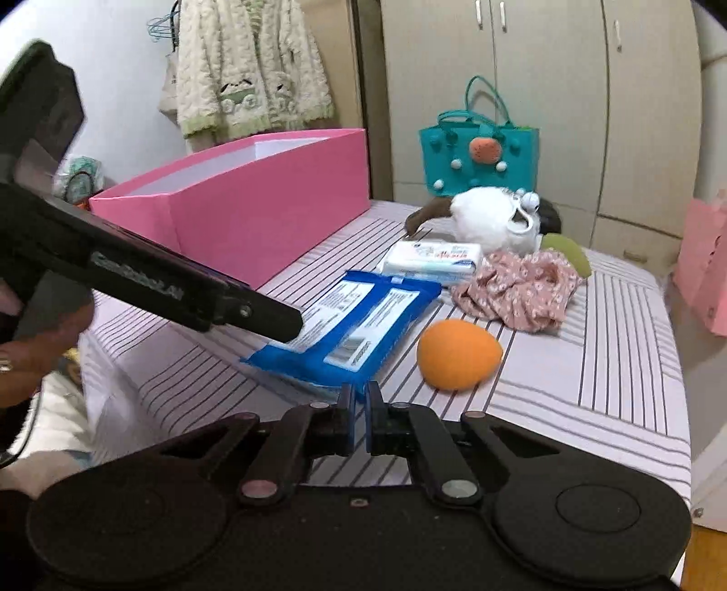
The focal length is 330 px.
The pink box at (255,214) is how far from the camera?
About 26.8 cm.

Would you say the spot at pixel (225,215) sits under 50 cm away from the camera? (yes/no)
Yes.

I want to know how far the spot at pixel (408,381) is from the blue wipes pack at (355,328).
About 4.7 cm.

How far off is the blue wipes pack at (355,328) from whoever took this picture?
About 21.4 cm.

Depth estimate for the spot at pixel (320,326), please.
About 22.3 cm.

